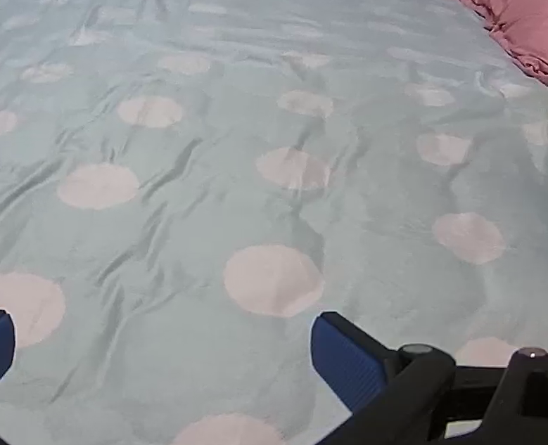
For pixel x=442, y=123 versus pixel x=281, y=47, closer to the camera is pixel x=442, y=123.
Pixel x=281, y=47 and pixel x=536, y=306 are 508 mm apart.
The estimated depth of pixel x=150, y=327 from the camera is 322 mm.
